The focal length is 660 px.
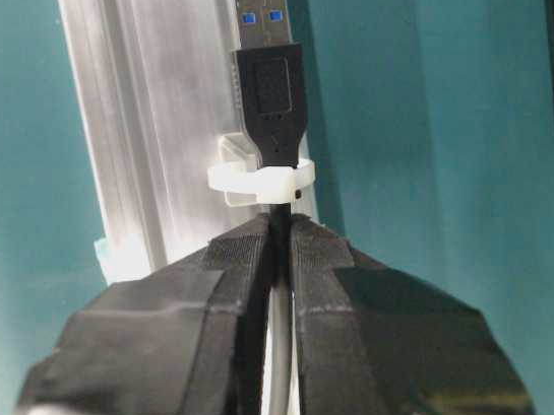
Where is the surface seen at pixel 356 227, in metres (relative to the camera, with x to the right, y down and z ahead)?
(0.026, 0.007, 0.217)

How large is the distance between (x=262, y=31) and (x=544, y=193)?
0.12 meters

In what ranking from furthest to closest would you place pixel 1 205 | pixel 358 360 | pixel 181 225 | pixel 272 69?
pixel 1 205 → pixel 181 225 → pixel 272 69 → pixel 358 360

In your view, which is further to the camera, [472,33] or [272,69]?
[472,33]

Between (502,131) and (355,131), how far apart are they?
0.05 metres

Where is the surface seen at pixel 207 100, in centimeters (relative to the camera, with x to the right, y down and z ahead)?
(-1.9, -2.9, 18.1)

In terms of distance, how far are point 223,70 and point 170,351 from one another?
0.12m

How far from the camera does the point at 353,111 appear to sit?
0.21 meters

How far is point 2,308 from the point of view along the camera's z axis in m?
0.21

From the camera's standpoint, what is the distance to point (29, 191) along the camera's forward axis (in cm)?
20.7

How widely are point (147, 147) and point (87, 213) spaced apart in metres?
0.04

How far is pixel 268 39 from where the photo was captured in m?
0.16

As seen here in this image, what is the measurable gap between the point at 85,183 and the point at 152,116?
0.135ft

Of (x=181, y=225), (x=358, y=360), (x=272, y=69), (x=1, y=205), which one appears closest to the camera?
(x=358, y=360)

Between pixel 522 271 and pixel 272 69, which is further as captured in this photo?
pixel 522 271

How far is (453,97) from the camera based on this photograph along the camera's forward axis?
8.40 inches

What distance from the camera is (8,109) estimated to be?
0.665 feet

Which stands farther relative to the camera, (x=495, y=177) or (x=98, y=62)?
(x=495, y=177)

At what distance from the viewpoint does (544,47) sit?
8.40 inches

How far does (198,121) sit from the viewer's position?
0.18 m

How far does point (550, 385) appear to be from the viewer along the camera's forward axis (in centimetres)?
23.0

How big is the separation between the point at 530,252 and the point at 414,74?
73 mm

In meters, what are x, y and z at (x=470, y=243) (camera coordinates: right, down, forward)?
(0.065, 0.012, 0.221)
